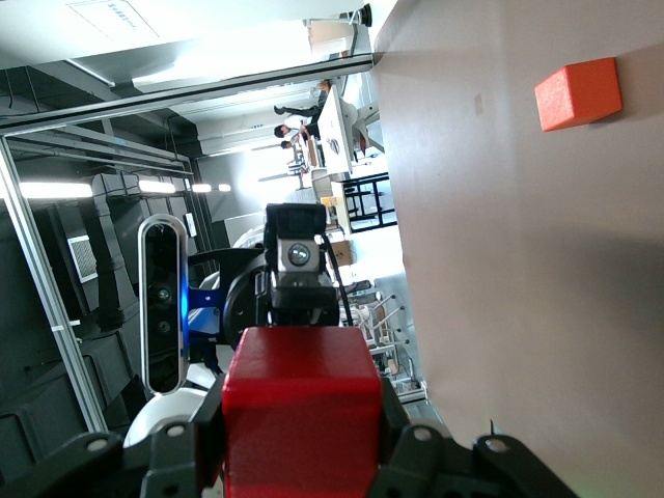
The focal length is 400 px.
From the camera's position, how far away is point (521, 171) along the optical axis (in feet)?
1.822

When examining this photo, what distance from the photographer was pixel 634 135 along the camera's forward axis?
0.360 m

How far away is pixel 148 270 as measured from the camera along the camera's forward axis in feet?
0.705

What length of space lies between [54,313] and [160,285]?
4.429 feet

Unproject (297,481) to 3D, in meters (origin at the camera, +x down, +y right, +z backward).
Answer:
(0.074, -0.012, -0.128)

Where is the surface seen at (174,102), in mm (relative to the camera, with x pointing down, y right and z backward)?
(-451, -485, -1211)

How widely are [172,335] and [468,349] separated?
0.810 meters

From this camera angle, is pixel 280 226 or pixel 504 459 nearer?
pixel 504 459

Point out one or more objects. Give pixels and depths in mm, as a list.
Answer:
- red block [302, 416]: 125 mm

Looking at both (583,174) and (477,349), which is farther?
(477,349)

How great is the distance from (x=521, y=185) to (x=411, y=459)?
21.23 inches

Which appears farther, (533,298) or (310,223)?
(533,298)

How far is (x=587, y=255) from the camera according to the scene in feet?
1.489

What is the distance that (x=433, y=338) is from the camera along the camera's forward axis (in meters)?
1.196

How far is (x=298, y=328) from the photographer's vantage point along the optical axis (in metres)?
0.166

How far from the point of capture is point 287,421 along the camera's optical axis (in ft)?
0.408

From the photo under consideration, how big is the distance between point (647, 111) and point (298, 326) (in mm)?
364

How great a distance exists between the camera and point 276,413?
0.124 m
